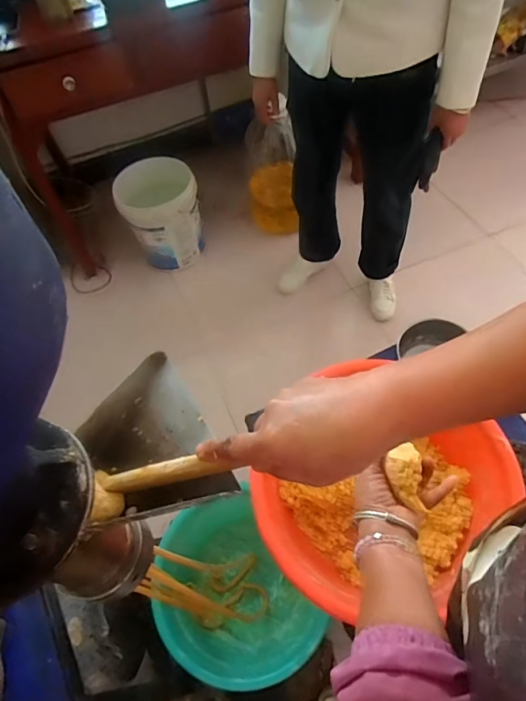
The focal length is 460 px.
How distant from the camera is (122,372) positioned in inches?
59.72

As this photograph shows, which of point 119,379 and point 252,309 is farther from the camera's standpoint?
point 252,309

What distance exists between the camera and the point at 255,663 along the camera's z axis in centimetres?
105.6

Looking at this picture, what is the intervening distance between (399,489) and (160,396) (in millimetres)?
280

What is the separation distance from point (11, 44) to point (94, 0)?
26.9cm

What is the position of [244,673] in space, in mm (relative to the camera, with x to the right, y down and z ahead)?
(-40, 710, 1012)

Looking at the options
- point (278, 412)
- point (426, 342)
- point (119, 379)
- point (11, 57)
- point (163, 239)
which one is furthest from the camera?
point (163, 239)

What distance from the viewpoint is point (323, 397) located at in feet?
1.06

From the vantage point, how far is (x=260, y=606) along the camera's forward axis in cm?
116.2

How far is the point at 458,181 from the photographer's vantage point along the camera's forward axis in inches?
76.20

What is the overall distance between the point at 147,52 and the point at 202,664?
159.8 centimetres

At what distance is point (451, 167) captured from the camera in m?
1.98

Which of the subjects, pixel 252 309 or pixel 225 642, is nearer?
pixel 225 642

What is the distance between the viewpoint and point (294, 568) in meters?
0.71

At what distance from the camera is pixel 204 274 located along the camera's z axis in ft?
5.84

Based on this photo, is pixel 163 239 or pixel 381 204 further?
pixel 163 239

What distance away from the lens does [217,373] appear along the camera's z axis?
154.0 cm

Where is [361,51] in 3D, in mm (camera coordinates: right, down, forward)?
(200, -608, 936)

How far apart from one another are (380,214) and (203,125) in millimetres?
1241

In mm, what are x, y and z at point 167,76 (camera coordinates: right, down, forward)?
(-292, -841, 1411)

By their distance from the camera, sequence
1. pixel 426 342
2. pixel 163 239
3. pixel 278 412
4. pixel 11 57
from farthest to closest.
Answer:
pixel 163 239 > pixel 11 57 > pixel 426 342 > pixel 278 412

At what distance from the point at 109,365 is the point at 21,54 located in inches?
35.14

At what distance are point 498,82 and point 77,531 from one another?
2.56m
